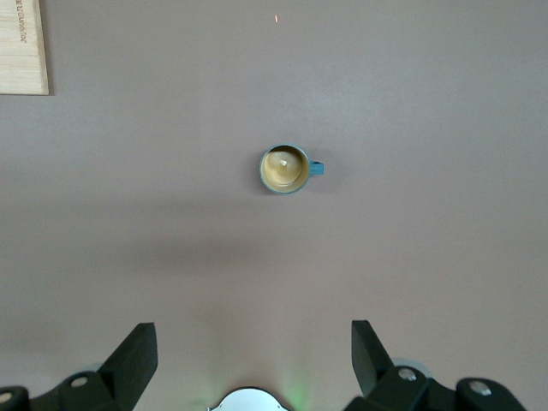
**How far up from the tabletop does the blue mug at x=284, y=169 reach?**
approximately 0.05 m

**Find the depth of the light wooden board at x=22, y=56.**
approximately 0.59 m

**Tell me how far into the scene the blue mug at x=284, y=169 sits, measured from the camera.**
approximately 0.61 m

